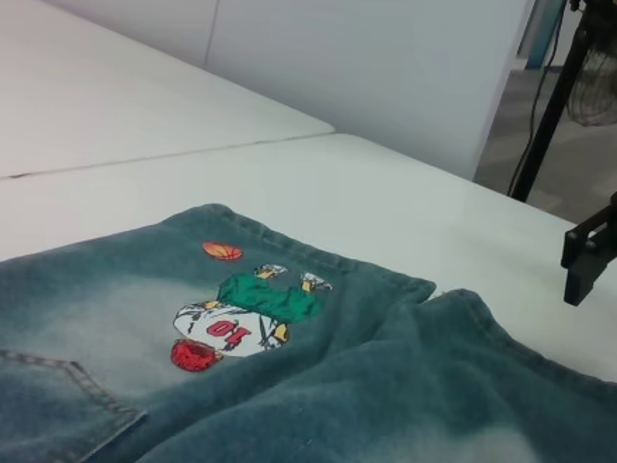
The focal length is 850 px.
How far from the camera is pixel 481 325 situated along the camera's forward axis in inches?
20.88

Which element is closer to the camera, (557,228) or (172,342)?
(172,342)

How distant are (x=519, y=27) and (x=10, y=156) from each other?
0.553 metres

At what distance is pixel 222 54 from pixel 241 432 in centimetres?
85.0

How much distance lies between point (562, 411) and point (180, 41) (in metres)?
0.826

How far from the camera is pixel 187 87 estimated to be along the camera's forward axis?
0.994 meters

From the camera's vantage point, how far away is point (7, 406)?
0.361 m

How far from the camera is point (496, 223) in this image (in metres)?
0.811

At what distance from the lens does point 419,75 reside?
0.990 metres

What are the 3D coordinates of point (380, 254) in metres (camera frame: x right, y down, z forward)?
(0.055, 0.017, 0.654)

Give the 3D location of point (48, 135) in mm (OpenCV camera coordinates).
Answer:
(-210, -77, 709)

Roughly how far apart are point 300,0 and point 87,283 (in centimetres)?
65.8

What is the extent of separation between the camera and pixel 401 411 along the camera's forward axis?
0.405 meters

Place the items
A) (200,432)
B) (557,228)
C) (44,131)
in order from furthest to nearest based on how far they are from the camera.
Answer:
1. (557,228)
2. (44,131)
3. (200,432)

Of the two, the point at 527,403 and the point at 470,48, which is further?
the point at 470,48

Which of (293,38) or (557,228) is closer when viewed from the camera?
(557,228)

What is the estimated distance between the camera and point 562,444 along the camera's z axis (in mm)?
441

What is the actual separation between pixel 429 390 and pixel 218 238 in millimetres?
208

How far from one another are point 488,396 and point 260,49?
2.380 feet

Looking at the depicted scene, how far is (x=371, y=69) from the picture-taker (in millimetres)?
1018

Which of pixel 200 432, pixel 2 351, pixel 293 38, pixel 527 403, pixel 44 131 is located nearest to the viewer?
pixel 200 432

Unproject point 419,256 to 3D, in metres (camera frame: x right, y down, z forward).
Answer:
(0.087, 0.020, 0.668)

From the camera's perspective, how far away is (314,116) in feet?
3.516
